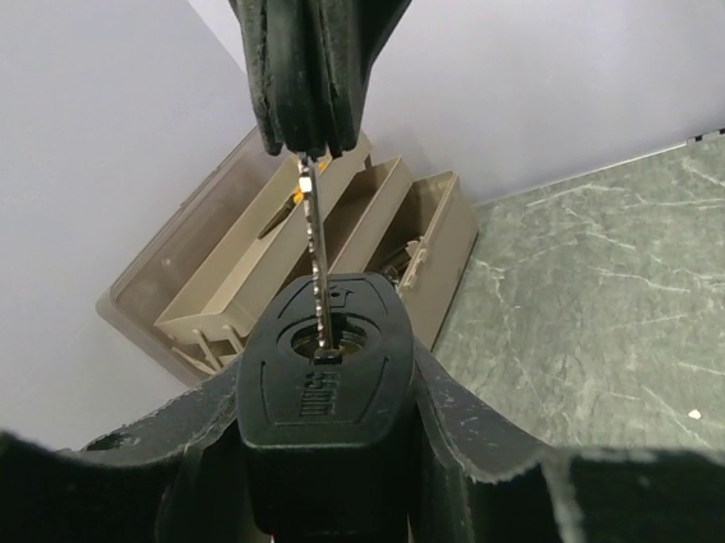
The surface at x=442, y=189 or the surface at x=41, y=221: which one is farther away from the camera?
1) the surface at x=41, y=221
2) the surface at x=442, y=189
2
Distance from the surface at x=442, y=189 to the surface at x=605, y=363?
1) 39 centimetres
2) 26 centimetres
1
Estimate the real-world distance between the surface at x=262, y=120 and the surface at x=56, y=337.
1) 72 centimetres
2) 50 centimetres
1
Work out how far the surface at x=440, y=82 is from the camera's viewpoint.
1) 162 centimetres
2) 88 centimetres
2
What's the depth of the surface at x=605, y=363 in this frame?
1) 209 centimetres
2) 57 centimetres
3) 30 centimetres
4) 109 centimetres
2
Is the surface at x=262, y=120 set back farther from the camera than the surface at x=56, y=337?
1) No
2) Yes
1
